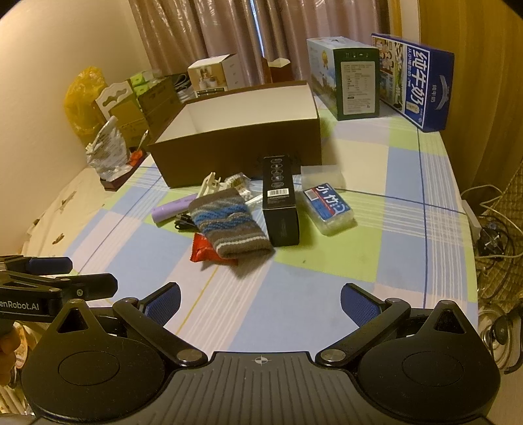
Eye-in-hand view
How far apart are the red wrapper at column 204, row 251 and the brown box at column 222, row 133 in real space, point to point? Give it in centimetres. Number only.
21.5
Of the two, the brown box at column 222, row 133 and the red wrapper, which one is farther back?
brown box
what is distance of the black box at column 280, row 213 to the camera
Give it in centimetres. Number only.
31.8
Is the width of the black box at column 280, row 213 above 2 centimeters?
yes
